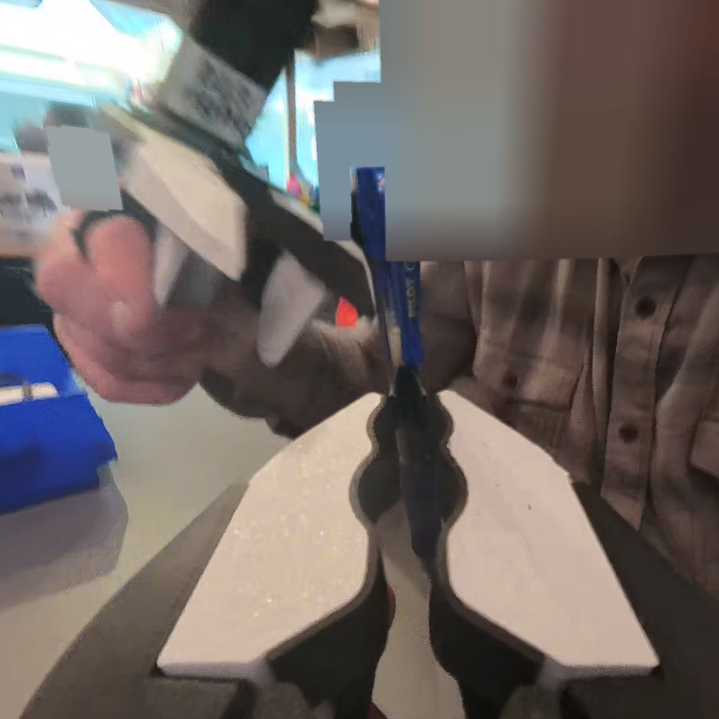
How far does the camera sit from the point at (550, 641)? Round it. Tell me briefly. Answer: The point at (550, 641) sits 2 inches from the camera.
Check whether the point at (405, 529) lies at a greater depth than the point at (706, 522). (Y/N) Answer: Y
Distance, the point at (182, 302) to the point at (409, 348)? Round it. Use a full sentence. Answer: The straight-line distance between the point at (182, 302) and the point at (409, 348) is 5 inches.
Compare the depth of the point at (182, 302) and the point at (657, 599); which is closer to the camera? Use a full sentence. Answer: Out of the point at (182, 302) and the point at (657, 599), closest to the camera is the point at (657, 599).
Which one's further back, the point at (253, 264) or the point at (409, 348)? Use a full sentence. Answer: Ranking the point at (253, 264) and the point at (409, 348) by depth, the farther comes out as the point at (253, 264).
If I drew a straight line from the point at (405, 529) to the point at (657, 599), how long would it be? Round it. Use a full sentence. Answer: From the point at (405, 529) to the point at (657, 599) it is 15 inches.
